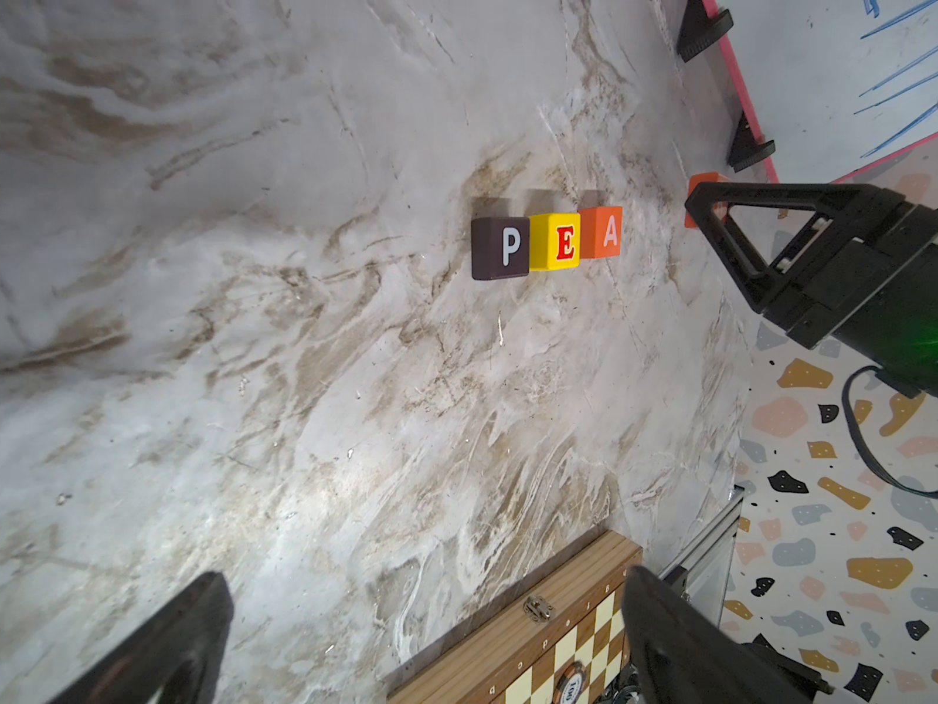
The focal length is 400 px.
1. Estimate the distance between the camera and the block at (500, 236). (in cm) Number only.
20.3
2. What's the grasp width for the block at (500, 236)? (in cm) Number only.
3.2
